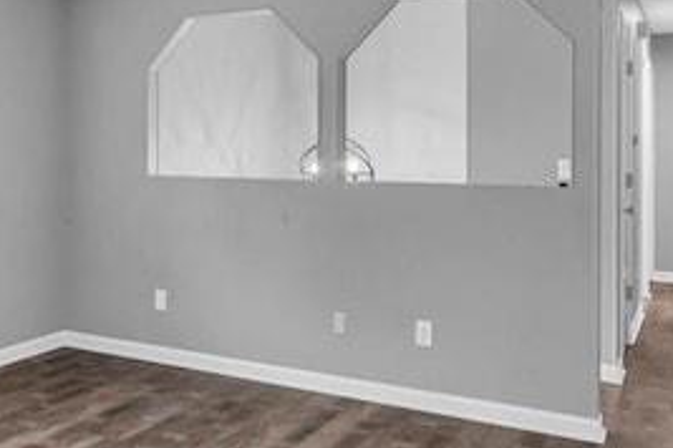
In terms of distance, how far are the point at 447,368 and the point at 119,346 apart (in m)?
2.12

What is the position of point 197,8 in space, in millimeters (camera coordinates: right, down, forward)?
(-854, -1327, 4870)

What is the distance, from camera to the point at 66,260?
537 cm

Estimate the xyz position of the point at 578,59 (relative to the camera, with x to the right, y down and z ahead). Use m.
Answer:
(1.10, -0.79, 4.06)

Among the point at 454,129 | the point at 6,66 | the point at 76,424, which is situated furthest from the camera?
the point at 454,129

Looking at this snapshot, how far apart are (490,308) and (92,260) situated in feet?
8.46

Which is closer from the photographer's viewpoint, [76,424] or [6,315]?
[76,424]

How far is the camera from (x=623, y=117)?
5537mm

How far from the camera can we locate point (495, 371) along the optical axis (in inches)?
170

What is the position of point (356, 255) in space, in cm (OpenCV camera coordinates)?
(8, 16, 457)

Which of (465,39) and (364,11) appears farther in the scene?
(465,39)

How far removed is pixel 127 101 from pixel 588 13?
274 cm

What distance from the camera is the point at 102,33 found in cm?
516

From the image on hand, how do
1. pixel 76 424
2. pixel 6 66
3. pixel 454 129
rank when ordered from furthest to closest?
pixel 454 129 → pixel 6 66 → pixel 76 424

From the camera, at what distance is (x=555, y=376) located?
4.20 m

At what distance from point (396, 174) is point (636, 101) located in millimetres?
1945

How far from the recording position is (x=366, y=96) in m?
5.99

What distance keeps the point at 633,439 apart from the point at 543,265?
89 cm

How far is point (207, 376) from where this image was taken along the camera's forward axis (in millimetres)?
4893

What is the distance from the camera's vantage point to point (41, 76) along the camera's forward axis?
506cm

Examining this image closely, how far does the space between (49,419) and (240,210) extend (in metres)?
1.63

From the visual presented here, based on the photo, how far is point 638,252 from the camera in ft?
21.3

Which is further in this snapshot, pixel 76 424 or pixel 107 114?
pixel 107 114
